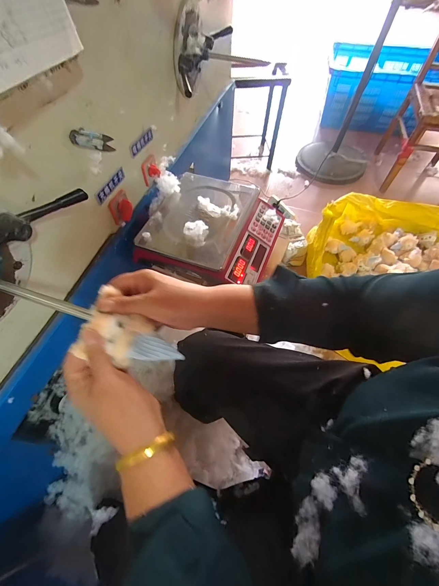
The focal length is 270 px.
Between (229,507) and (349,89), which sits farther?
(349,89)

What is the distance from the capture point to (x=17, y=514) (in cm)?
53.6

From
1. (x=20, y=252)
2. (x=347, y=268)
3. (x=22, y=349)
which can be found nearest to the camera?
(x=20, y=252)

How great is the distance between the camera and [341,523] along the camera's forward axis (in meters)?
0.204

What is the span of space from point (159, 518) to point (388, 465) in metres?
0.182

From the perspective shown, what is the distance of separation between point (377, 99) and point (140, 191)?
181.4cm

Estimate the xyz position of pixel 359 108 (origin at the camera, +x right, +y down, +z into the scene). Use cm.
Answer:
(92.3, -121.7, 175.7)

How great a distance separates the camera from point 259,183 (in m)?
1.664

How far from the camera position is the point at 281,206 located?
1.401 m

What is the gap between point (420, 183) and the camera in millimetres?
1753

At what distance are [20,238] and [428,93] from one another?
1.925 meters

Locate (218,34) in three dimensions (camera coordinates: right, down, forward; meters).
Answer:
(-0.003, -0.727, 0.749)

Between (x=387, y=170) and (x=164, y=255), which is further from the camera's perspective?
(x=387, y=170)

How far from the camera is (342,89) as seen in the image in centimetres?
168.3

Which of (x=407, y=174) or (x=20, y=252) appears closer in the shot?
(x=20, y=252)

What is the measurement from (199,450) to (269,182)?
4.637ft

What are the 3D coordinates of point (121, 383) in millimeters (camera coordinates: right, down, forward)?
(-94, 87, 256)

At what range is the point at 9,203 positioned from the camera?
371 mm

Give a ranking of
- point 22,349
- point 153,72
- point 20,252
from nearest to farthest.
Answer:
point 20,252, point 22,349, point 153,72

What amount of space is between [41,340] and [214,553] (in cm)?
44.1

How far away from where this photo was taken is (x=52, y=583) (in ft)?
2.005

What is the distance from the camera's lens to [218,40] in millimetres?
752

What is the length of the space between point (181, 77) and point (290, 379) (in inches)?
29.55
